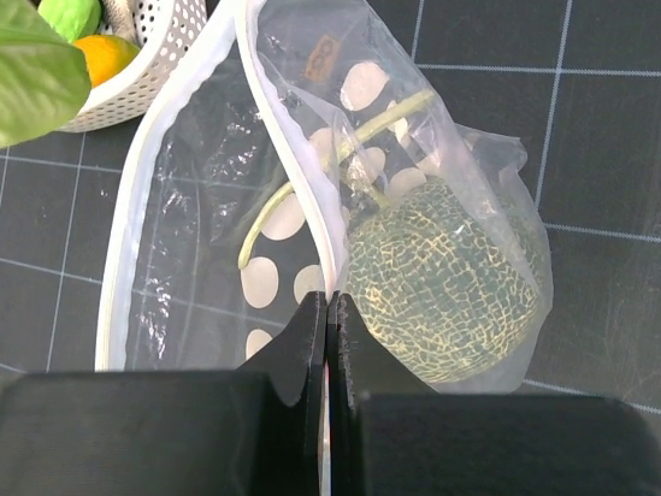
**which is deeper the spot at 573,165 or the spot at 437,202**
spot at 573,165

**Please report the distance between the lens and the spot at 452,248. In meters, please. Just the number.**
0.187

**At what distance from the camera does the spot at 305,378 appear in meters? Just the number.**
0.079

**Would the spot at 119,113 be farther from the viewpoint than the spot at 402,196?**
Yes.

